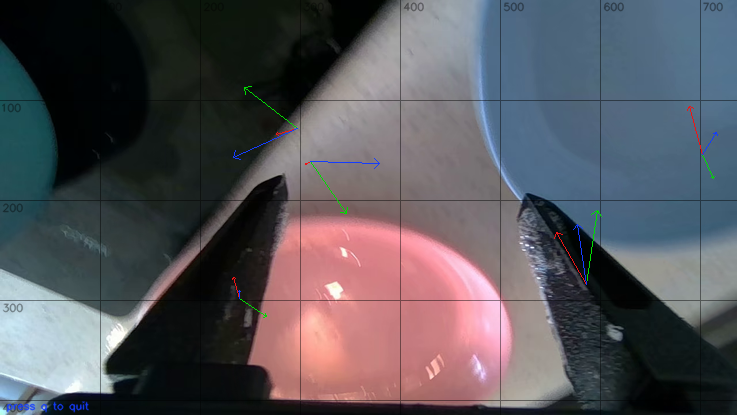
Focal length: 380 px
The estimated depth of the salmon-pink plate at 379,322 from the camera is 9.3 inches.
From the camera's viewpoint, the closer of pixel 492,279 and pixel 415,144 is pixel 415,144.
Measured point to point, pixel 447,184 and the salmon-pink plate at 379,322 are 4.1 inches apart.
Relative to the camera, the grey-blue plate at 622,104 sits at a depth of 6.9 inches.
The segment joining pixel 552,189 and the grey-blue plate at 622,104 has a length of 2.0 inches.
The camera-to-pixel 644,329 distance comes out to 2.8 inches.
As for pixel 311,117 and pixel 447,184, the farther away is pixel 447,184.
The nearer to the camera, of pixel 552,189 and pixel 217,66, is pixel 217,66.
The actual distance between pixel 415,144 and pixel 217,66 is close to 3.5 inches.
